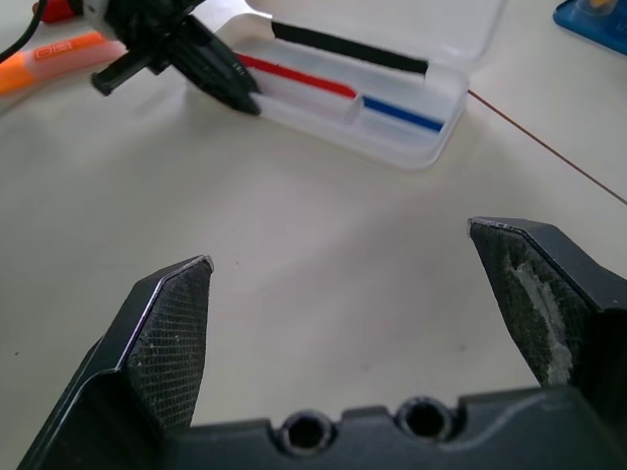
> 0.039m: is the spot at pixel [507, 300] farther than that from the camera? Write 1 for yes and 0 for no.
1
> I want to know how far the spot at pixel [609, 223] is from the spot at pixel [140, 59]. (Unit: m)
About 0.307m.
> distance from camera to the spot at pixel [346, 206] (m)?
Somewhere near 0.233m.
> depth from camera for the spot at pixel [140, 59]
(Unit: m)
Depth: 0.260m.
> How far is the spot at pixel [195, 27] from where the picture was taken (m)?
It's 0.260m away.
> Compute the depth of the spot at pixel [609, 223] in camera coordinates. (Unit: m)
Looks like 0.233m.
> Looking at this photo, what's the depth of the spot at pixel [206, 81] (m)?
0.269m or so.
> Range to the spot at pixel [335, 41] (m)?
It's about 0.301m away.
